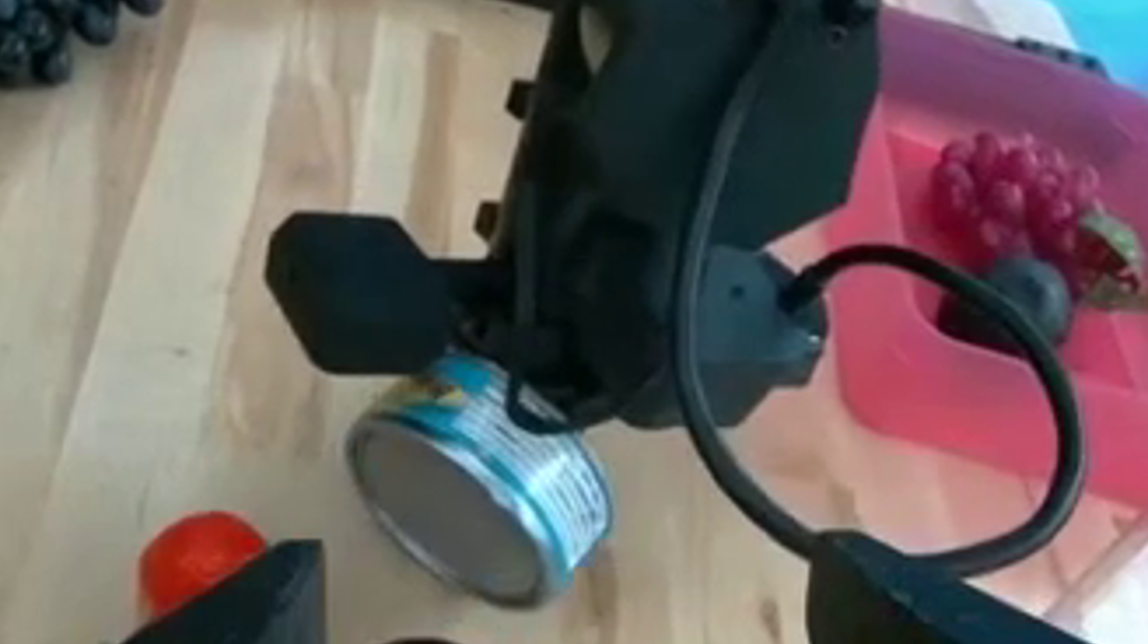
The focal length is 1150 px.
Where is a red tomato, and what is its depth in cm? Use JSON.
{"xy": [204, 547], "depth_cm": 34.2}
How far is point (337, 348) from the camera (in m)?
0.31
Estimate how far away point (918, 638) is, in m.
0.08
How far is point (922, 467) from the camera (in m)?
0.49
